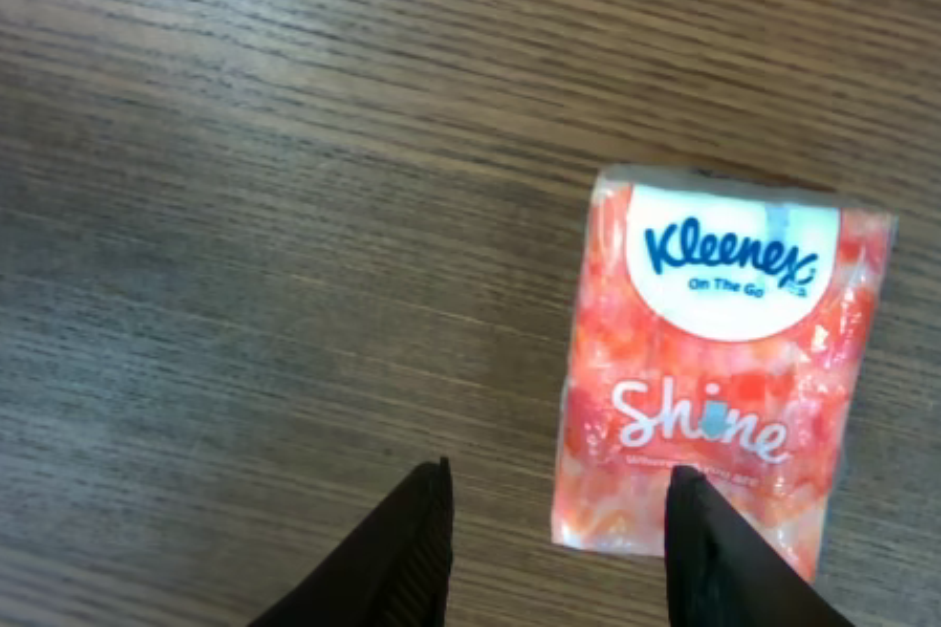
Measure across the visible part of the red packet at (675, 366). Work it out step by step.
Actual size ~ 5.0 cm
Endpoints: (571, 351), (851, 392)
Size in pixels = sqrt((851 - 571)**2 + (392 - 351)**2) = 283 px
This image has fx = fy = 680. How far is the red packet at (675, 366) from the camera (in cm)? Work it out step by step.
Depth = focal length * actual size / size in pixels = 680 * 5.0 / 283 = 12.0 cm
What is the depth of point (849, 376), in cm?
11.9
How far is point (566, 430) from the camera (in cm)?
12.5
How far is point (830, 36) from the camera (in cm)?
13.6
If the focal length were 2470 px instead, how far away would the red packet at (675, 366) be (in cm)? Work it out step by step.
Depth = focal length * actual size / size in pixels = 2470 * 5.0 / 283 = 43.6 cm
